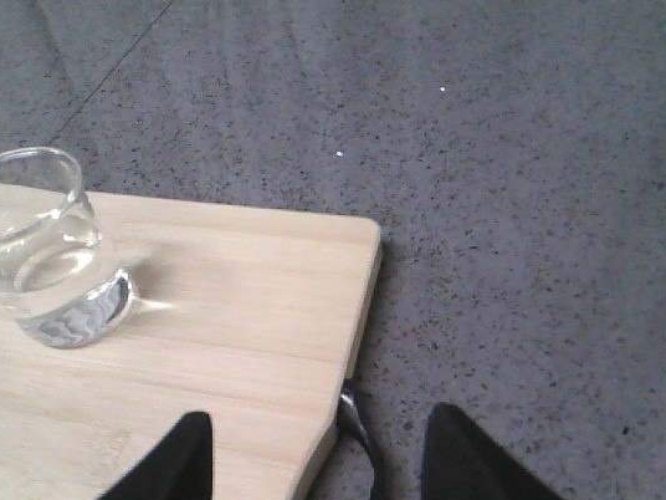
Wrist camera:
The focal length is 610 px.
The off-center distance of the wooden board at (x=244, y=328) from the gripper centerline is 29mm left.
The fingertips would come level with the wooden board after a forward move of 110mm.
